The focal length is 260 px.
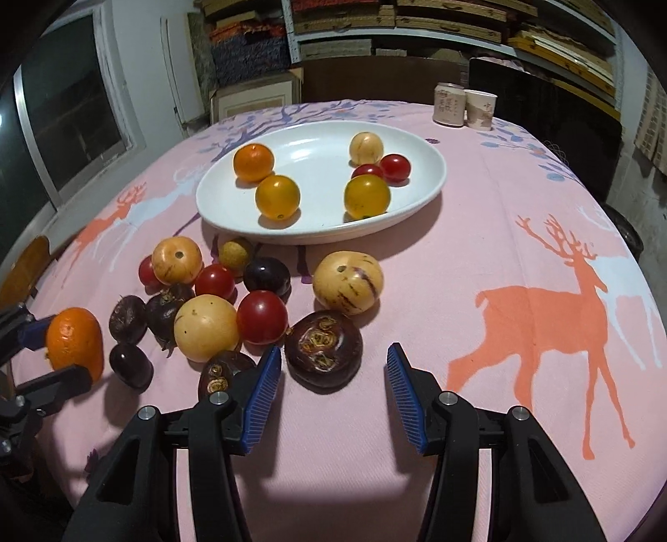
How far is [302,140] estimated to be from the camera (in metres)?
0.32

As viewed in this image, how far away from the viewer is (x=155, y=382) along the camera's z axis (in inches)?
5.25

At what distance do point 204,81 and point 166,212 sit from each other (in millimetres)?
1637

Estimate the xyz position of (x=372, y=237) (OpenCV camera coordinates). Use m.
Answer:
(0.030, -0.038, 0.202)

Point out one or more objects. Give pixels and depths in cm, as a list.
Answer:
- dark mangosteen (323,355): 12.1 cm

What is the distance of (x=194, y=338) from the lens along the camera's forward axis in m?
0.12

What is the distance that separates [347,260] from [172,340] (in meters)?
0.13

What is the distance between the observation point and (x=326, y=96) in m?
1.12

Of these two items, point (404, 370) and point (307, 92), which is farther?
point (307, 92)

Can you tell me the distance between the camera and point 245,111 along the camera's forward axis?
47.81 inches

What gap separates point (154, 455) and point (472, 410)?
0.10 m

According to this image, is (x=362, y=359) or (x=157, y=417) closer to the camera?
(x=157, y=417)

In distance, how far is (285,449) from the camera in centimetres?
10.8

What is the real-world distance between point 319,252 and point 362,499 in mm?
165

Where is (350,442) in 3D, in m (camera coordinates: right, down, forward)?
(0.008, 0.077, 0.109)

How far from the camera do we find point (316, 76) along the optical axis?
3.440 ft

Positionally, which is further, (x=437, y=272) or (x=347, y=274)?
(x=437, y=272)

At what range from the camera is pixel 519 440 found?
50 millimetres
